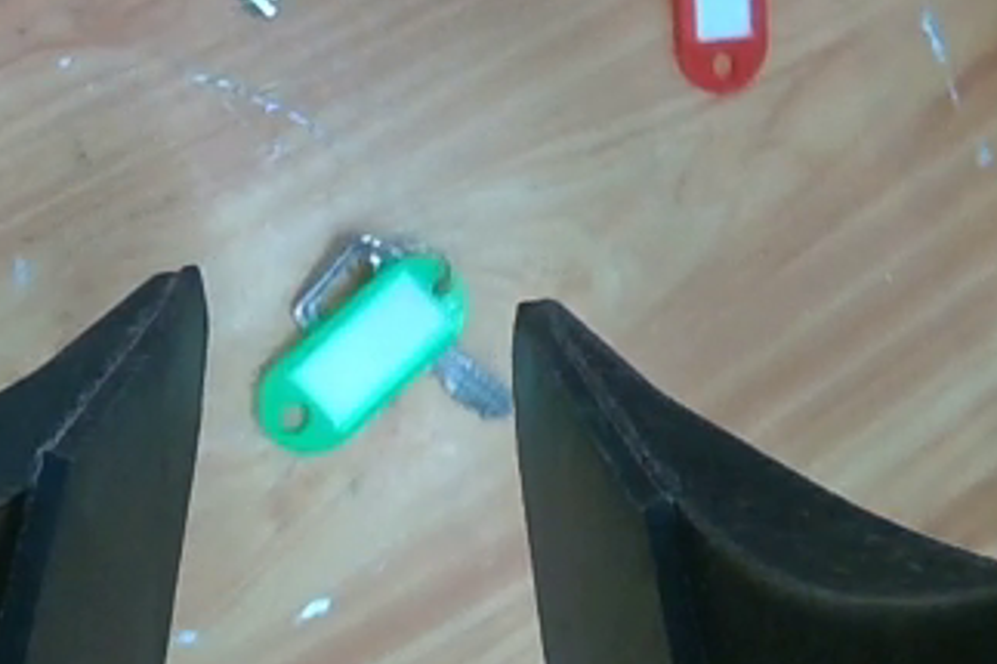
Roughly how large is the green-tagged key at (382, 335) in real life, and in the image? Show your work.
Actual size ≈ 4.8 cm
Endpoints: (271, 436), (453, 273)
Apparent size = √((453 − 271)² + (436 − 273)²) = 244 px
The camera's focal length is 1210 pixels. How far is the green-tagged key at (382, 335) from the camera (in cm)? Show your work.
Distance from the camera = focal length × actual size ÷ apparent size = 1210 × 4.8 ÷ 244 = 23.8 cm
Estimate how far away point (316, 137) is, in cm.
24.0
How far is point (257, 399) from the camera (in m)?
0.238
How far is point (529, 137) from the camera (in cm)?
25.3
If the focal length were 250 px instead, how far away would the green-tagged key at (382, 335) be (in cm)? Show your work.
Distance from the camera = focal length × actual size ÷ apparent size = 250 × 4.8 ÷ 244 = 4.9 cm
